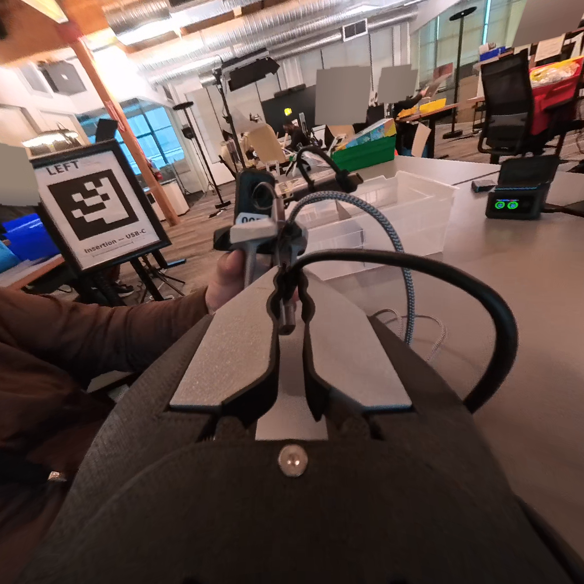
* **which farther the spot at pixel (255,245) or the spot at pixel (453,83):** the spot at pixel (453,83)
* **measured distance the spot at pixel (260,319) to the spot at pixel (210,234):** 162 inches
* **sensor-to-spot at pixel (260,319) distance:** 4 inches
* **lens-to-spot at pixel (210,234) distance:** 153 inches
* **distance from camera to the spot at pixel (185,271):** 111 inches
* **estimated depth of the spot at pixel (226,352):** 3 inches
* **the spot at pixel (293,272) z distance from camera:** 5 inches
